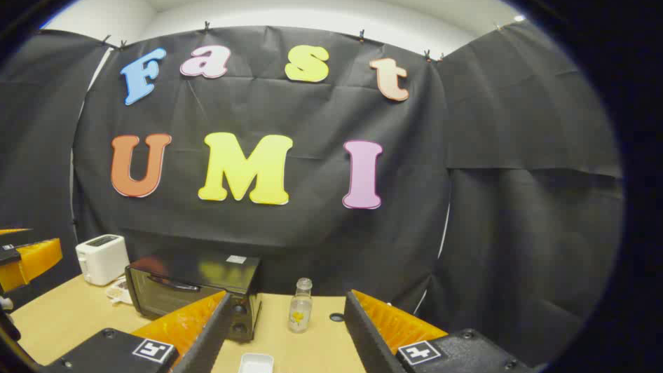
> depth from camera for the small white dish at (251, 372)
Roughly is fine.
about 28 centimeters
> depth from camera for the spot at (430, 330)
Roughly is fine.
about 8 centimeters
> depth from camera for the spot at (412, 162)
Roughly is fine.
about 92 centimeters
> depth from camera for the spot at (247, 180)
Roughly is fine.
about 80 centimeters
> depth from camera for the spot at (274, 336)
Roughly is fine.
about 45 centimeters
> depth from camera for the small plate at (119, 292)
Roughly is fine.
about 39 centimeters
